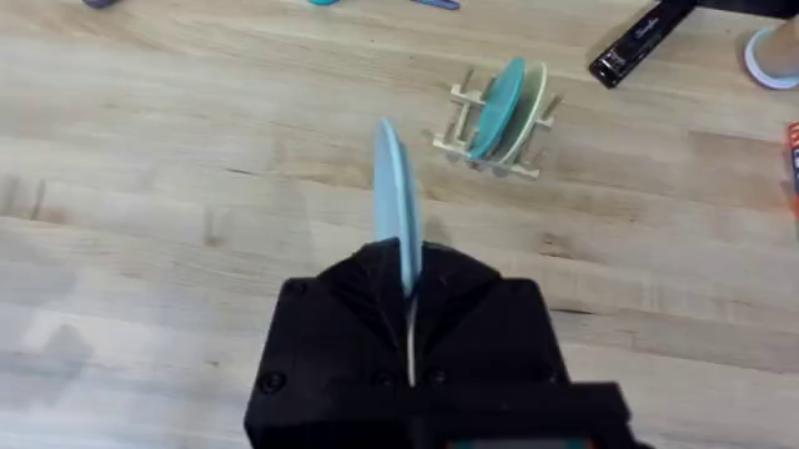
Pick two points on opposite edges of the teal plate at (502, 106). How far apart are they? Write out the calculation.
Physical size ≈ 11.2 cm
Edge pixels: (479, 158), (515, 57)
Size in the image = √((515 − 479)² + (158 − 57)²) = 107 px
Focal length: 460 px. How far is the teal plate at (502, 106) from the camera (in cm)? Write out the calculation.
Distance = focal length × physical size / size in the image = 460 × 11.2 / 107 = 48.1 cm
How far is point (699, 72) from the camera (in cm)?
58.0
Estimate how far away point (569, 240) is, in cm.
52.2
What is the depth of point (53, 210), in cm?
50.6
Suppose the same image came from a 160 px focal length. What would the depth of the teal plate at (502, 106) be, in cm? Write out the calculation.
Distance = focal length × physical size / size in the image = 160 × 11.2 / 107 = 16.7 cm
